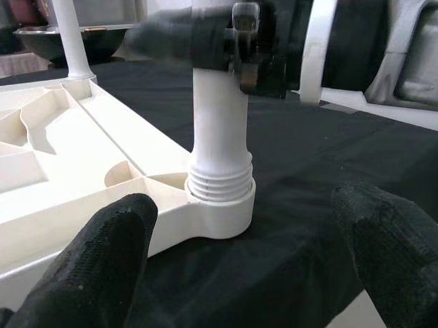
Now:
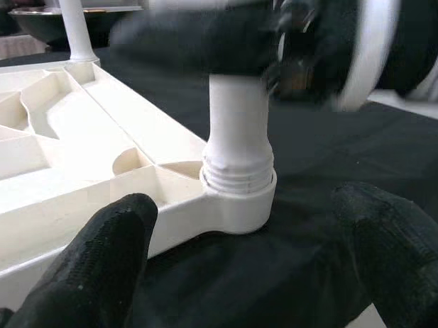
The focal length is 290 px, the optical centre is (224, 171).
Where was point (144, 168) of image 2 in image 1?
[134, 179]
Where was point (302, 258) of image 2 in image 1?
[281, 261]
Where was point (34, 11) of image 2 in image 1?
[38, 31]
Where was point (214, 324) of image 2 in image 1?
[196, 322]
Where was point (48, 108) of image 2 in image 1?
[46, 124]
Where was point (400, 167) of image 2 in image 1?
[381, 172]
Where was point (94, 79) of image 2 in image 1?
[90, 96]
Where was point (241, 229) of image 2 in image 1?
[223, 234]
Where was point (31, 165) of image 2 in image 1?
[30, 179]
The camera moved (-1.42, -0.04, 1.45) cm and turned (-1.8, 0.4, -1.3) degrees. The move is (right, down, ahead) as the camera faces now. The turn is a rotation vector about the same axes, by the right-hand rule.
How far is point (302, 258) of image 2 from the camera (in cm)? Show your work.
Same point in image 1: (281, 261)
Lens distortion: small
Without the rotation = (281, 261) rotated by (1.8, -0.4, 1.3) degrees = (276, 252)
Parallax in x = 276 - 302 = -26 px
Pixels from centre = 276 - 224 = 52 px
Depth = (focal length * move right - pixels from centre * move ahead) / parallax = (290 * (-1.42) - 52 * 1.45) / (-26) = (-411.8 - 75.4) / (-26) = -487.2 / (-26) = 18.7 cm
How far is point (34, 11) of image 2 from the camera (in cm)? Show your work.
Same point in image 1: (38, 31)
Lens distortion: small
Without the rotation = (38, 31) rotated by (1.8, -0.4, 1.3) degrees = (35, 15)
Parallax in y = 15 - 11 = 4 px, too small to triangulate
Depth: about 80.1 cm
